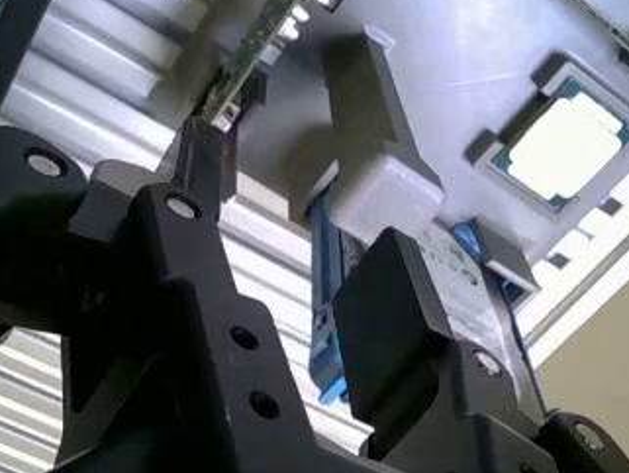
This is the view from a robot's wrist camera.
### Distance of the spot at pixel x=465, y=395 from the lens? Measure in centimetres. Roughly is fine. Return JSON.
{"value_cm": 11}

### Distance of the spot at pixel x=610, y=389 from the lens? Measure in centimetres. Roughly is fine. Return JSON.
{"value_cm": 159}

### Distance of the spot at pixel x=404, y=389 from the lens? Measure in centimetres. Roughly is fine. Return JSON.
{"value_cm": 13}

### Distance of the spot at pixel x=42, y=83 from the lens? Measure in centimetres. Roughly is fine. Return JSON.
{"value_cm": 36}

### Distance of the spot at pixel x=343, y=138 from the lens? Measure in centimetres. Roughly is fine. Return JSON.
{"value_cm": 29}

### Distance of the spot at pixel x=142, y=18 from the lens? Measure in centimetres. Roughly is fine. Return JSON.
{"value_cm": 35}

